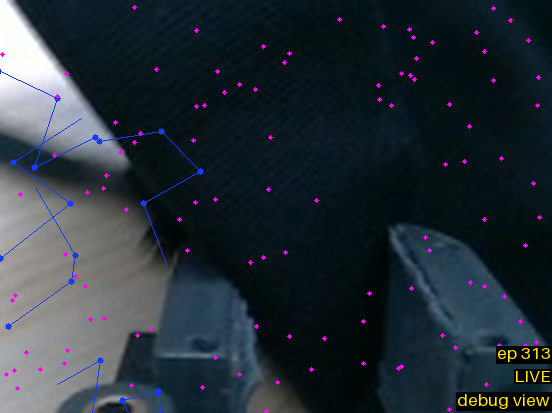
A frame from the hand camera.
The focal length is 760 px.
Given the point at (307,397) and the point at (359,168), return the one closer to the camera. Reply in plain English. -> The point at (359,168), it seems.
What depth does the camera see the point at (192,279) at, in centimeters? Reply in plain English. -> That's 9.7 centimeters.
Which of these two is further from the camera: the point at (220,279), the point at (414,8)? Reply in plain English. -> My answer is the point at (414,8).
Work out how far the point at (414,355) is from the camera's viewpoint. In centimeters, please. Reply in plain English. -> Its depth is about 9.1 centimeters.
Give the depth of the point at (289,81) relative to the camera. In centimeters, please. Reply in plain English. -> 9.7 centimeters from the camera.
